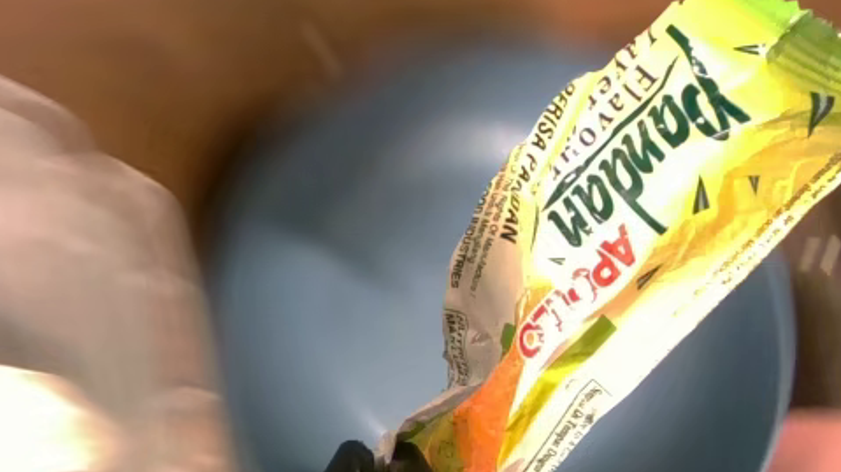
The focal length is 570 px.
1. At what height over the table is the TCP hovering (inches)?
I'd estimate 5.4 inches.
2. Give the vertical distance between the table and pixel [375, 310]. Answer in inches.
It's 0.0 inches up.
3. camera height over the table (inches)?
It's 9.2 inches up.
